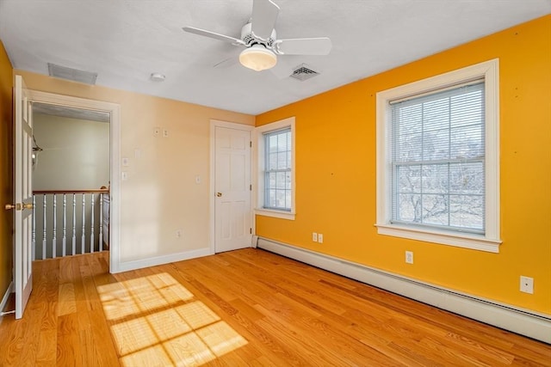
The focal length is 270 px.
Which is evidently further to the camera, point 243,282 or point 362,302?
point 243,282

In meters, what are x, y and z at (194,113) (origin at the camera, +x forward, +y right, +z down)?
(4.14, -1.26, -1.08)

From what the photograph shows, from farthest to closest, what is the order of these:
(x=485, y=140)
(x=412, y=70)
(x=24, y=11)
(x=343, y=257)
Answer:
(x=343, y=257)
(x=412, y=70)
(x=485, y=140)
(x=24, y=11)

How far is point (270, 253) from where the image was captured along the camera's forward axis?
4.42 meters

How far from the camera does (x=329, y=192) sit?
11.7ft

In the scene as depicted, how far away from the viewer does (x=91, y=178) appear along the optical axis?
5504mm

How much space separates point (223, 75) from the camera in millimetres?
3023

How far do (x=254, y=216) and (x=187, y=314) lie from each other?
254 centimetres

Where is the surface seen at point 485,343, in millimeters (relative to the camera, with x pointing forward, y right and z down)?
(1953, 1530, 1168)

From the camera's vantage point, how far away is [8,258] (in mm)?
2670

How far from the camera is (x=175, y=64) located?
2740mm

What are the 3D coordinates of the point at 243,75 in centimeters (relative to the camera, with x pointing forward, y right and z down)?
(305, -37, -123)

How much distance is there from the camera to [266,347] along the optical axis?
193 cm

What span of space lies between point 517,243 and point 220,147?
3.80m

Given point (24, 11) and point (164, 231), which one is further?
point (164, 231)

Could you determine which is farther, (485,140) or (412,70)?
(412,70)

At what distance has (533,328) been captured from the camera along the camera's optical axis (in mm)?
1992

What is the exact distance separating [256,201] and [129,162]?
212cm

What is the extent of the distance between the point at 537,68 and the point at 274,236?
3.61 metres

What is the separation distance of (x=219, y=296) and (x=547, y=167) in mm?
2984

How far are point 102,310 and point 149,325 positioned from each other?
59cm

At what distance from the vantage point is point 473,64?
2.31m

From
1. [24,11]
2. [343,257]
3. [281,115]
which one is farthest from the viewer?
[281,115]
